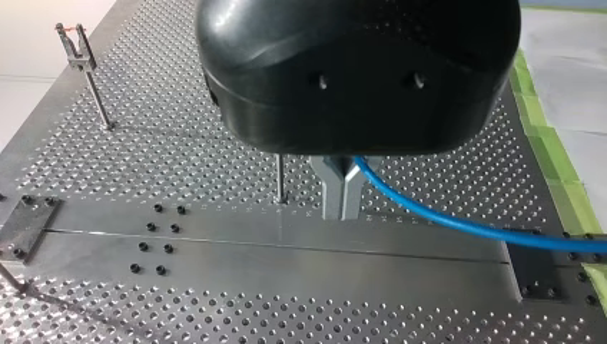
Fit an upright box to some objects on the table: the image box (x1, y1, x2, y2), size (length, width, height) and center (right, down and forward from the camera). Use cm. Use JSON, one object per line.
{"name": "thin metal rod", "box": [276, 153, 286, 204], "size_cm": [2.1, 1.0, 6.6], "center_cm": [-2.8, 1.2, 56.8]}

